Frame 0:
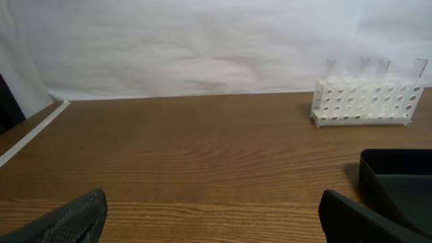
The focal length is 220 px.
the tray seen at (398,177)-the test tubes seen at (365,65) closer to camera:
the tray
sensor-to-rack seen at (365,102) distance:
41.0 cm
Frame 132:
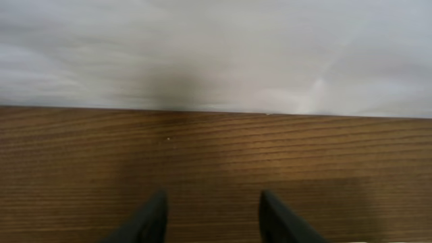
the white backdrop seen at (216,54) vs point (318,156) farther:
point (318,156)
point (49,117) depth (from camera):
24.2 cm
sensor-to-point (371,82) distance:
22.4 cm
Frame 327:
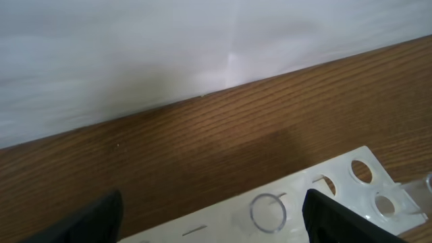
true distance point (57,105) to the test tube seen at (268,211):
22.9 cm
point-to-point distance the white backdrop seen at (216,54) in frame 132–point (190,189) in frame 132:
12.6 cm
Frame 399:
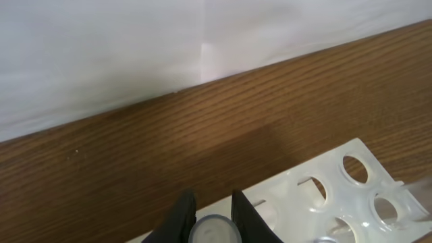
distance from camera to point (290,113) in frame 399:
25.1 cm
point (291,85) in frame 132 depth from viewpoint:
22.6 cm
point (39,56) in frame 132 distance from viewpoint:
19.2 cm
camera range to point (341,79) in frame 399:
27.9 cm
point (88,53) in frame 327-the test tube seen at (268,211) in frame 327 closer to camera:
the test tube seen at (268,211) in frame 327
